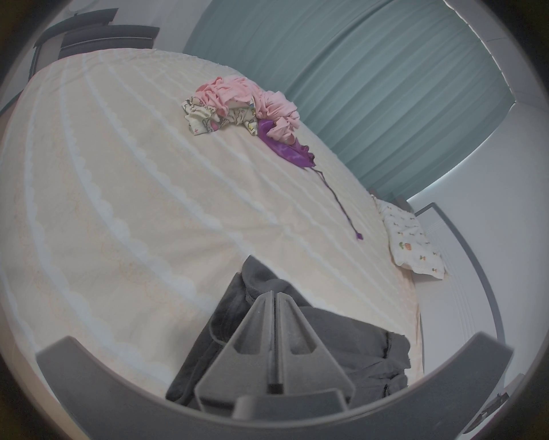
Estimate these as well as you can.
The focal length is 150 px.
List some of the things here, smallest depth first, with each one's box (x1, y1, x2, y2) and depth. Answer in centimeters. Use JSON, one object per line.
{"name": "pink clothing", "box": [194, 75, 299, 145], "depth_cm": 23.6}
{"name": "purple fabric pouch", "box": [258, 119, 315, 168], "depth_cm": 41.5}

